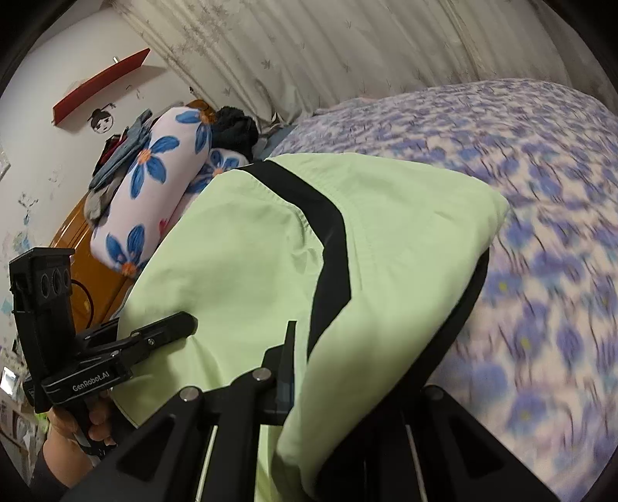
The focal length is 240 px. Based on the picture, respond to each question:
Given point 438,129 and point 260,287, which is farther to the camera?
point 438,129

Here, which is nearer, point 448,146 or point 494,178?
point 494,178

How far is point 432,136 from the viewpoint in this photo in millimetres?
433

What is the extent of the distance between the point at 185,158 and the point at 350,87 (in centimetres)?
87.9

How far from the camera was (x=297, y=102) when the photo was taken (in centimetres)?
106.3

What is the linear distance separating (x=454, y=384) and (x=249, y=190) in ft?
0.921

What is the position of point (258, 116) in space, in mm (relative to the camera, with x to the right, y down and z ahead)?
(-286, -835, 1115)

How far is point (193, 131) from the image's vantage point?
0.643 m

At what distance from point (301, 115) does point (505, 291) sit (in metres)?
1.301

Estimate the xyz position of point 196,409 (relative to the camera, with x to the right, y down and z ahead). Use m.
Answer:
(-0.035, 0.044, 0.057)

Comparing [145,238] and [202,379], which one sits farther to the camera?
[145,238]

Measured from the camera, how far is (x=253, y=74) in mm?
912

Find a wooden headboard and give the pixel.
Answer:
(77, 247)

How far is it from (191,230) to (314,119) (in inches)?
40.84

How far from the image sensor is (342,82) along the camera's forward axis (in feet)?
3.031

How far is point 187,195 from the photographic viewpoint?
713 millimetres

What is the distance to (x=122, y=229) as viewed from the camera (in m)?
0.528

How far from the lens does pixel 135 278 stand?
1.910 feet
